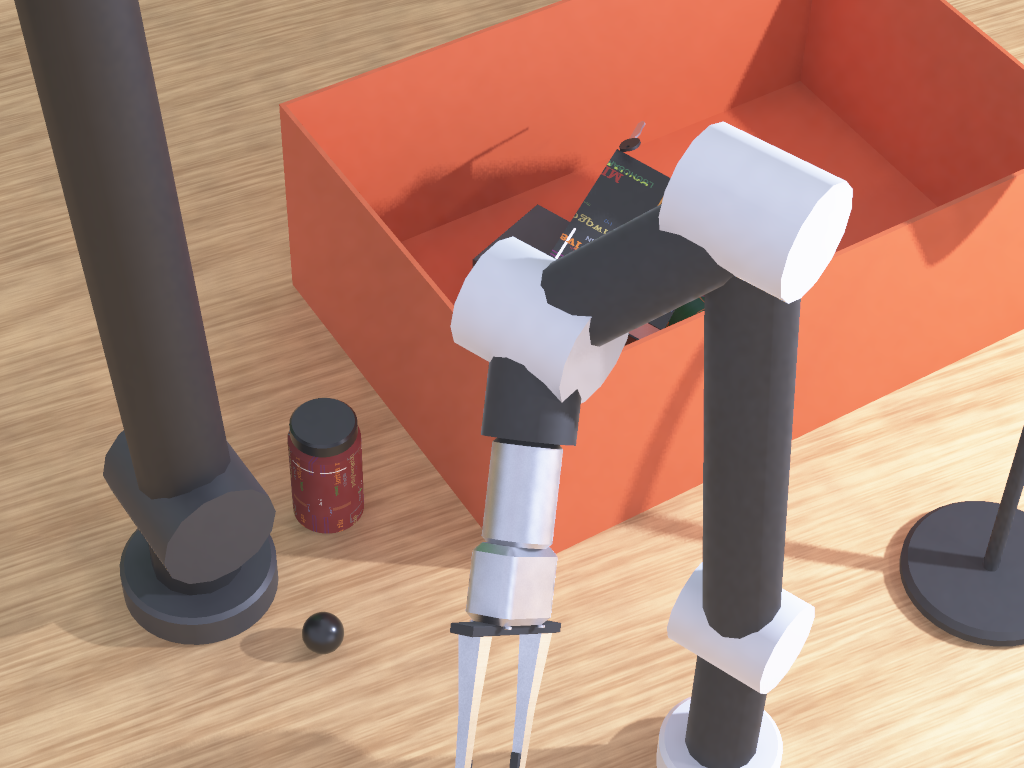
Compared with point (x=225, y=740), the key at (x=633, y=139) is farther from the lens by 0.27 meters.
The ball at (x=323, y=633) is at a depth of 1.73 meters.
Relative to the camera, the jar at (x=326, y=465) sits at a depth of 1.76 meters.
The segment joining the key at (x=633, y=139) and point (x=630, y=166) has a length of 0.03 meters.
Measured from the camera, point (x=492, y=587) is 1.24 meters away.
